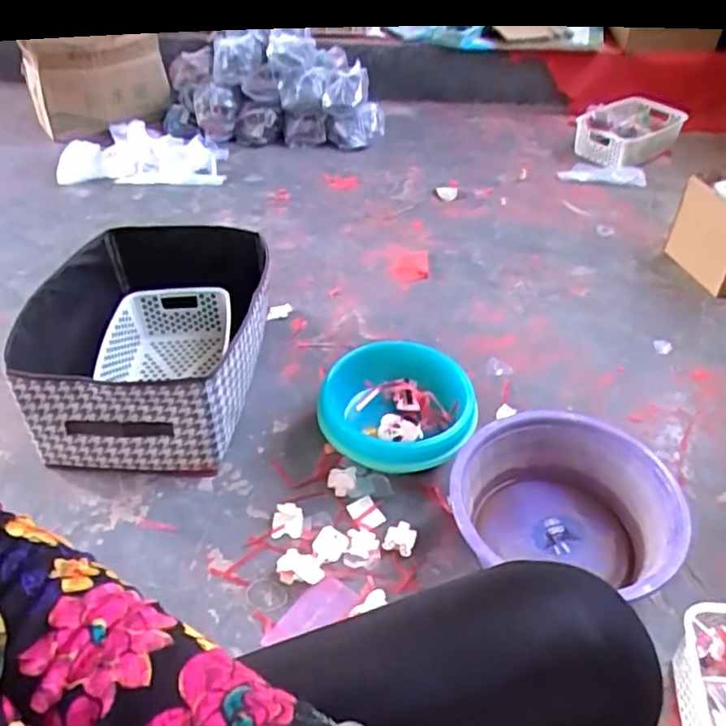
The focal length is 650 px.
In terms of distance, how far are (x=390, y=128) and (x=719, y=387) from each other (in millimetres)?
1000

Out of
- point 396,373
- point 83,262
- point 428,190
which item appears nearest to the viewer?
point 396,373

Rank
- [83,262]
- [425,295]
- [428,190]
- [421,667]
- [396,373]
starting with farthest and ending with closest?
[428,190] → [425,295] → [83,262] → [396,373] → [421,667]

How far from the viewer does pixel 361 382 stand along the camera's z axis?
105.1cm

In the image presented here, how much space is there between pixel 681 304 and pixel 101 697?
1.31 metres

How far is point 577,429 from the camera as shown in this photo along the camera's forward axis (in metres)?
0.92

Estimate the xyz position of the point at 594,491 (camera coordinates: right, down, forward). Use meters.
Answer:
(0.328, 0.183, 0.915)

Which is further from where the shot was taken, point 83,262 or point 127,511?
point 83,262

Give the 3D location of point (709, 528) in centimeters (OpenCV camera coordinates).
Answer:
(48.5, 23.2, 90.4)

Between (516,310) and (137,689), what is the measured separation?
1.18m

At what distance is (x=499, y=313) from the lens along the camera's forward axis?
4.333 ft

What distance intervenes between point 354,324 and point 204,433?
430 millimetres

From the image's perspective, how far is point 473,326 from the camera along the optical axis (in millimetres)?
1299

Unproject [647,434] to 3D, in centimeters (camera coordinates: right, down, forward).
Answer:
(46.6, 11.6, 105.6)

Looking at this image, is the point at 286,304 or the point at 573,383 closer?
the point at 573,383

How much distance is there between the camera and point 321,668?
13.27 inches

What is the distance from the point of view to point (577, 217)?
1.52 metres

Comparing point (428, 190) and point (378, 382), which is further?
point (428, 190)

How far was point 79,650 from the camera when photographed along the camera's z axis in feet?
0.86

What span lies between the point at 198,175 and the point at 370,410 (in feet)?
3.62

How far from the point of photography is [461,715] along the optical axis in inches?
13.08

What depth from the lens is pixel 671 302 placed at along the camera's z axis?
1.30 metres

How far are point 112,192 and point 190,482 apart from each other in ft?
3.67
